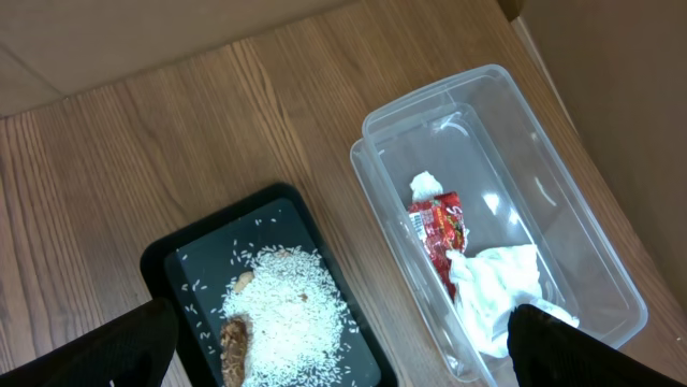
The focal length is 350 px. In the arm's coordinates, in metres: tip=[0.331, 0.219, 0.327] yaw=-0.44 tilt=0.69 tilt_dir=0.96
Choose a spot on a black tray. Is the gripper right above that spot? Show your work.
Black tray: pixel (189, 257)
Spot straight below the gripper: (303, 284)
Error right in the image ≈ -0.133 m
Error up in the image ≈ 0.028 m
Image right, in the arm's axes = (cos(yaw), sin(yaw)) = (cos(-0.44), sin(-0.44)) = (0.905, -0.426)
Image up, in the arm's axes = (-sin(yaw), cos(yaw)) = (0.426, 0.905)
Move = error right × image right + error up × image up = -0.133 × (0.905, -0.426) + 0.028 × (0.426, 0.905) = (-0.108, 0.082) m
Target = tip + move = (0.331, 0.219) + (-0.108, 0.082) = (0.223, 0.301) m
Distance to move = √((-0.108)² + 0.082²) = 0.136 m
Lined up (within 0.02 m)? 0.136 ≥ 0.02, so no
